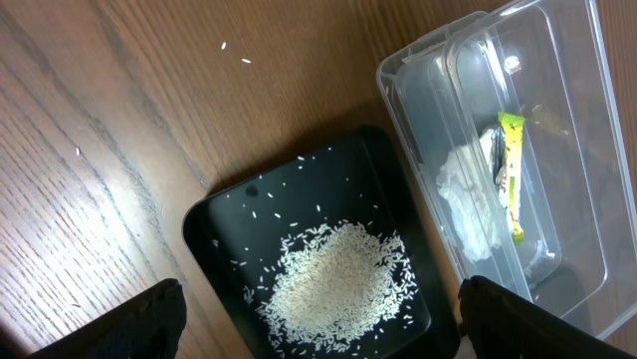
Is the gripper going to be short of the black tray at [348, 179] even after moving 480 millimeters in the direction it points? Answer yes or no. No
In which lateral direction, left or right, does the black tray sit relative to the gripper? right
